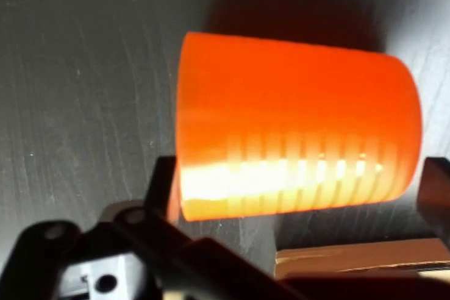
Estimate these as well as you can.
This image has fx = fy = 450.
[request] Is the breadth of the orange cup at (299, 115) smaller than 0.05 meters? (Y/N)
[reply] N.
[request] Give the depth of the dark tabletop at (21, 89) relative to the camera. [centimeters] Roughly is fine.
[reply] 24 centimeters.
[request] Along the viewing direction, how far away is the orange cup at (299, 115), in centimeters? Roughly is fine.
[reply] 14 centimeters.
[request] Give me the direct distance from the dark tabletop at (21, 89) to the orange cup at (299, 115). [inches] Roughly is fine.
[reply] 7 inches.
